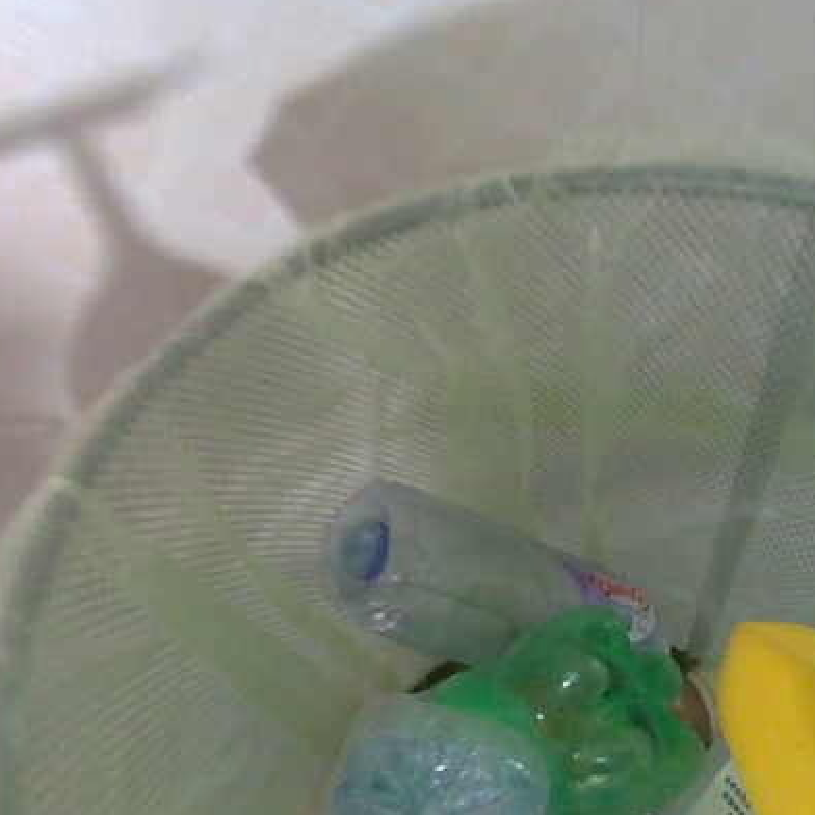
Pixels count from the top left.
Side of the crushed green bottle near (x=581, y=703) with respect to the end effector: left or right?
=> Right.
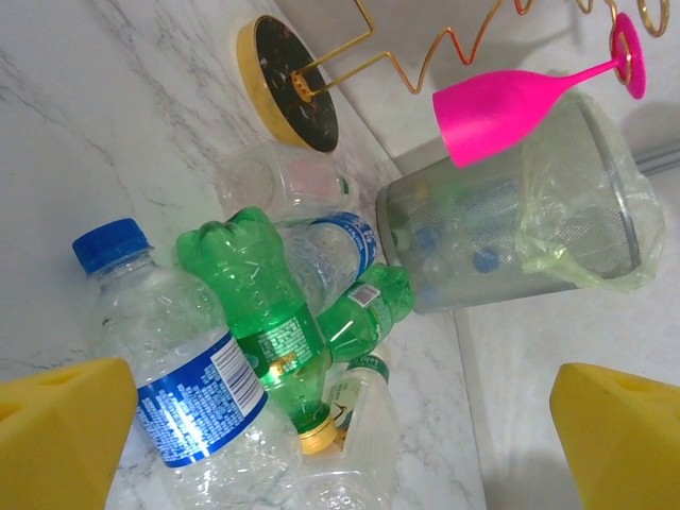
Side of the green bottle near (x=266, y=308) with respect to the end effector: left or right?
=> Left.
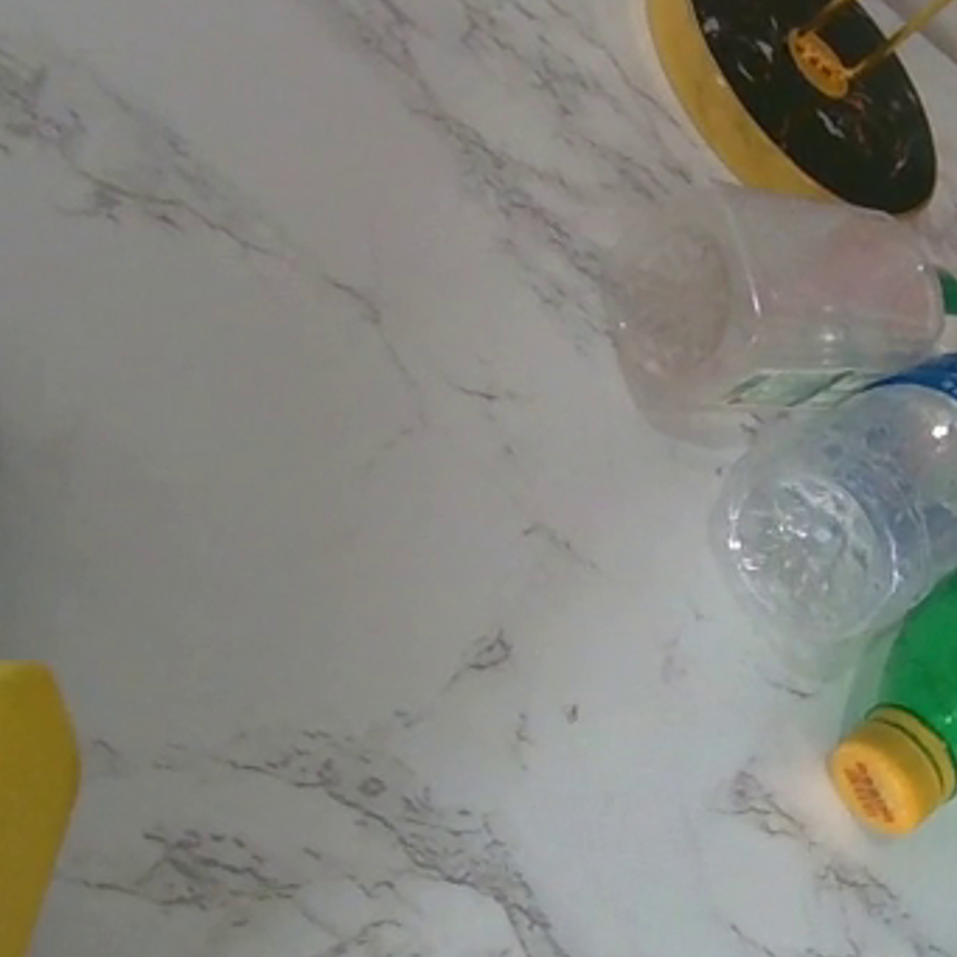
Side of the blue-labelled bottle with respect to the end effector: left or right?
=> Right.
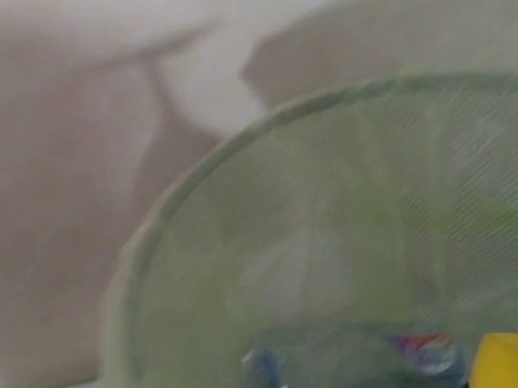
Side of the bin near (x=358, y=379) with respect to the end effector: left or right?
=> Right.
